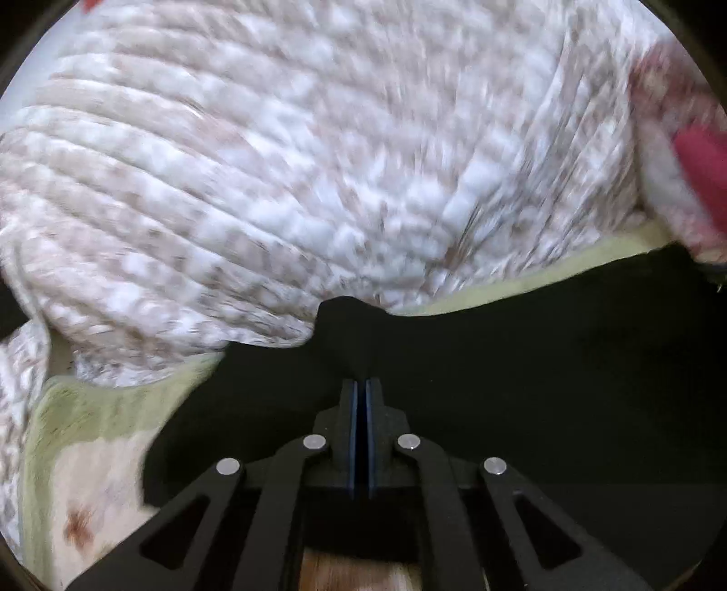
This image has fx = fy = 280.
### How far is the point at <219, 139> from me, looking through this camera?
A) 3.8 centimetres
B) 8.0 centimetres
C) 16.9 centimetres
C)

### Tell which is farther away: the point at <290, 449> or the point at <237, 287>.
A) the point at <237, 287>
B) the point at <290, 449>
A)

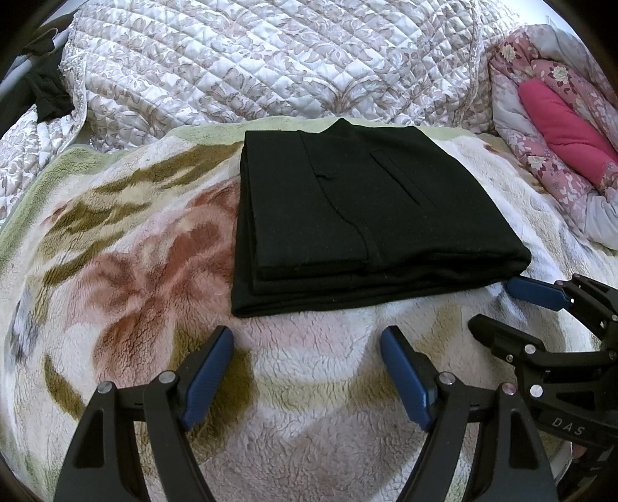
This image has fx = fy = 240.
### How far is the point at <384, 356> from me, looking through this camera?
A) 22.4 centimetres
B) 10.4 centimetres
B)

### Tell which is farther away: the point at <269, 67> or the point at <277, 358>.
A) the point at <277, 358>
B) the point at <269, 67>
B)

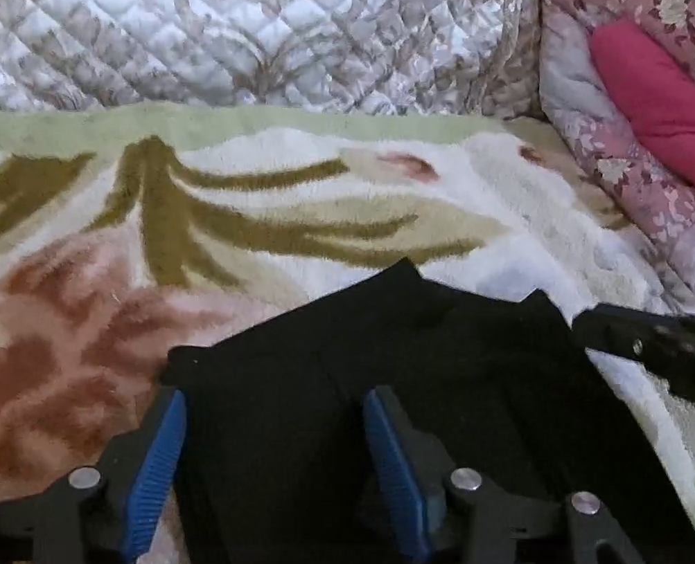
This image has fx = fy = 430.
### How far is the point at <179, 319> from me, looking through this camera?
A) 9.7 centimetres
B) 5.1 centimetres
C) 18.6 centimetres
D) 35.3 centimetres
C)

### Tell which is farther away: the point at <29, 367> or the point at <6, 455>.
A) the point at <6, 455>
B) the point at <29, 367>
B)

